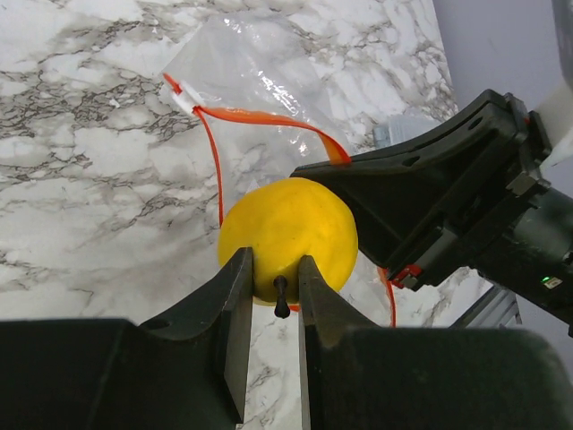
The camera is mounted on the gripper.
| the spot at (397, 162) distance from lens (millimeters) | 181 |
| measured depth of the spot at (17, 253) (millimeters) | 246 |
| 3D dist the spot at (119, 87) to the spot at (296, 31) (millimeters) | 244 |
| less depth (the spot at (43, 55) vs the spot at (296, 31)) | spot at (43, 55) |
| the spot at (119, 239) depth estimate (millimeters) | 289 |
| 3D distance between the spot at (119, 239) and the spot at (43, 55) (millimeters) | 153 |
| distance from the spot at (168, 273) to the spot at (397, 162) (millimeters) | 222 |
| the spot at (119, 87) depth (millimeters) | 302 |
